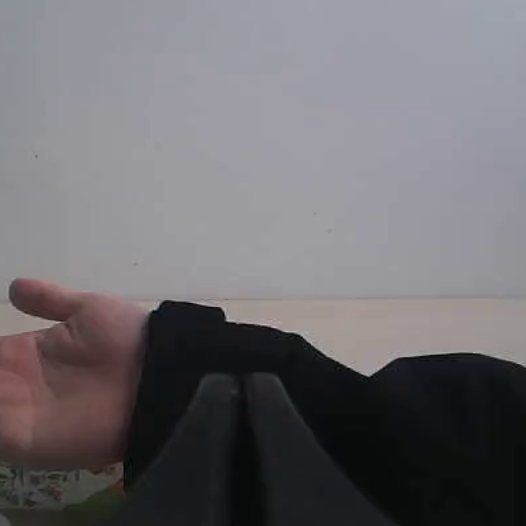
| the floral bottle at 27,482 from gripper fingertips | 13.4 in |
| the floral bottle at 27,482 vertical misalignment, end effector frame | down: 8.4 in |
